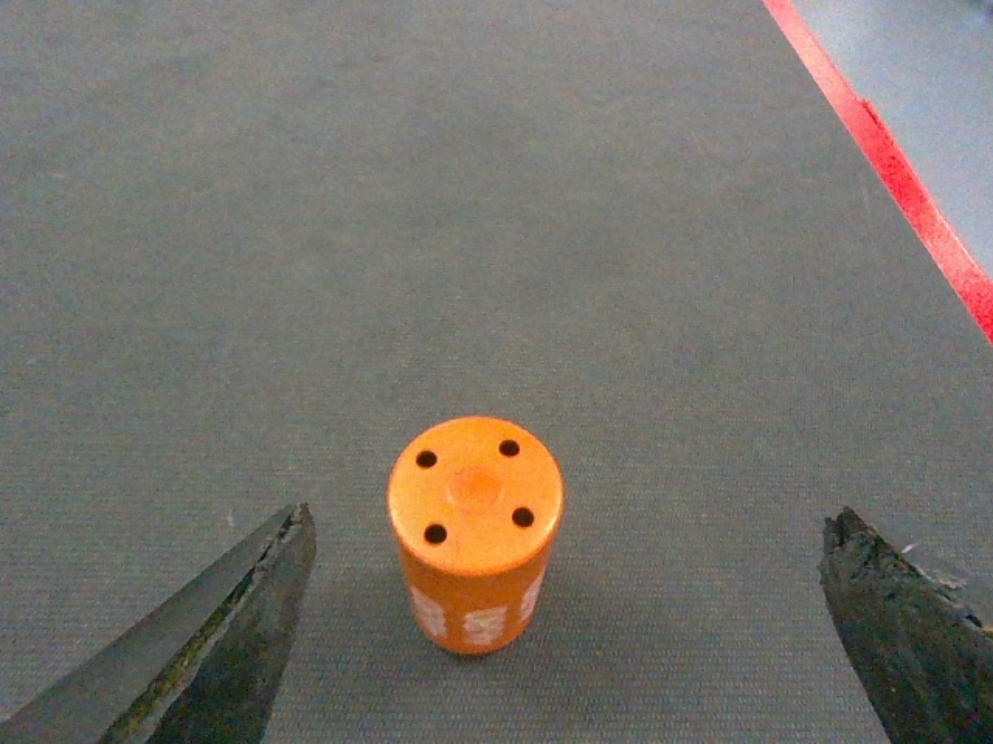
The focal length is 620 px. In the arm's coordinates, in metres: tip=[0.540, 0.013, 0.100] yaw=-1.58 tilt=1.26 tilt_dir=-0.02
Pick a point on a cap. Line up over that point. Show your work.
Cap: at (474, 532)
Spot straight below the gripper: (518, 725)
Offset right in the picture ≈ -0.015 m
Offset up in the picture ≈ 0.022 m
Picture right, in the arm's axes = (cos(yaw), sin(yaw)) = (cos(-1.58), sin(-1.58)) = (-0.009, -1.000)
Picture up, in the arm's axes = (-sin(yaw), cos(yaw)) = (1.000, -0.009)
Move = offset right × picture right + offset up × picture up = -0.015 × (-0.009, -1.000) + 0.022 × (1.000, -0.009) = (0.022, 0.015) m
Target = tip + move = (0.540, 0.013) + (0.022, 0.015) = (0.562, 0.028) m
Distance to move = √(0.022² + 0.015²) = 0.027 m
Lined up before the move (within 0.02 m)? 0.027 ≥ 0.02, so no
